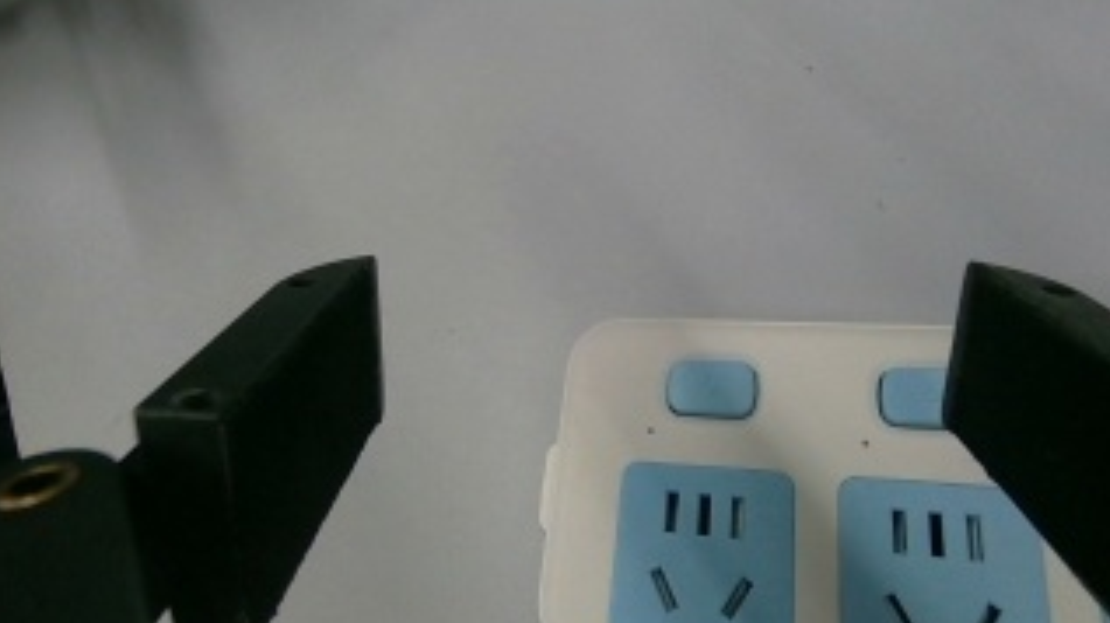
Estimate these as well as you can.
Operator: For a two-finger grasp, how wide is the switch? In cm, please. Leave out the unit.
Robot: 1.2
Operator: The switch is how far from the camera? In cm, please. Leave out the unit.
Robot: 15.8
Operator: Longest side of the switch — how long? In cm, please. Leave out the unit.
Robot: 1.9
